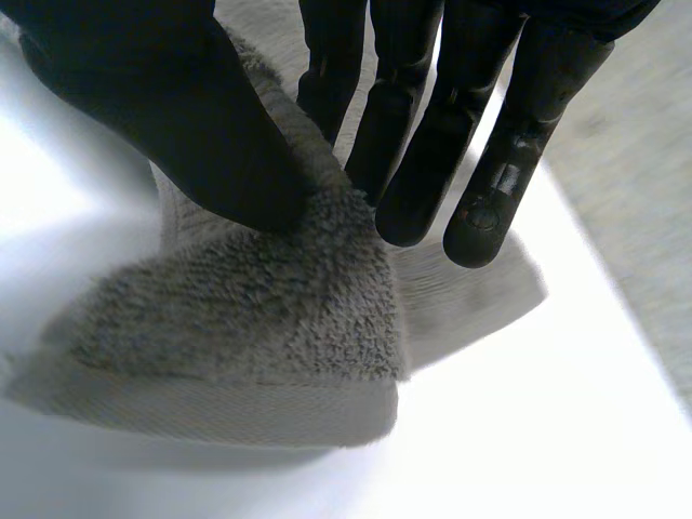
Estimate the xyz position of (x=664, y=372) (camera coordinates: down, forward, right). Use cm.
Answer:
(14.3, 51.7, 39.5)

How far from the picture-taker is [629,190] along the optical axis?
0.51 metres

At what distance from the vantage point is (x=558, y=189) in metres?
0.56

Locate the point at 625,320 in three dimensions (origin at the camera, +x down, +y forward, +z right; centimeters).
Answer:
(7.7, 50.5, 33.9)

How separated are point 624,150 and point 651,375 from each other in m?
0.27

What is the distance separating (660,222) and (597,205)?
69 millimetres

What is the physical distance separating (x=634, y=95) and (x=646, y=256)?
0.19m

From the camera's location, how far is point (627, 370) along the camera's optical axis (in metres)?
0.46

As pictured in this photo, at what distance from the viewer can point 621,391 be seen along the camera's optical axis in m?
0.43

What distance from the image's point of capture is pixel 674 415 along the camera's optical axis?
0.48 metres

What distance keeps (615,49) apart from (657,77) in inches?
2.29

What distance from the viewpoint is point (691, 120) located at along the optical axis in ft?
1.52

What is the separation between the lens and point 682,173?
1.558ft

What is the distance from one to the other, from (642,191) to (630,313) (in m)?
0.15

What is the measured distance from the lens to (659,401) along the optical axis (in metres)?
0.47

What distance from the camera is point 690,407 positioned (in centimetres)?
50.6

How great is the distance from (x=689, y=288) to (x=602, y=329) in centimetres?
12.6

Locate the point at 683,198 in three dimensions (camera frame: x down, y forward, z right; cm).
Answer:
(-6.5, 47.9, 38.8)
